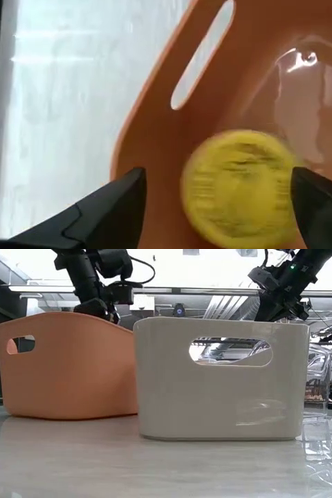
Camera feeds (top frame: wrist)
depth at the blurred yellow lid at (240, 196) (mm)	123
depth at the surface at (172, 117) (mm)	151
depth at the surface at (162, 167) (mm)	153
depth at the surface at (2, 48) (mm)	305
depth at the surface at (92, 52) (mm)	275
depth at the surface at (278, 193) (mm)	118
